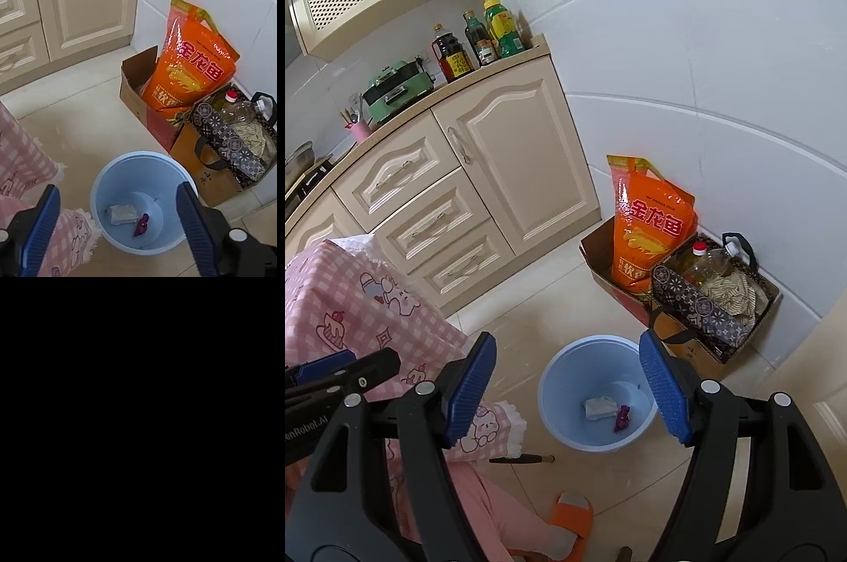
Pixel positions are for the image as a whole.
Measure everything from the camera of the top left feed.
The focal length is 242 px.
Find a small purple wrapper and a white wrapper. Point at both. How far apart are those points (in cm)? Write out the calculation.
Small purple wrapper: at (141, 224), depth: about 69.9 cm
White wrapper: at (122, 213), depth: about 71.9 cm
Offset across the image: about 6.7 cm
Depth offset = 71.9 - 69.9 = 2.0 cm
Total distance = sqrt(offset across the image^2 + depth offset^2) = sqrt(6.7^2 + 2.0^2) = 7.0 cm
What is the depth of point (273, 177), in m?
0.671
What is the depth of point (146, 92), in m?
0.858
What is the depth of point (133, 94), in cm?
79.9
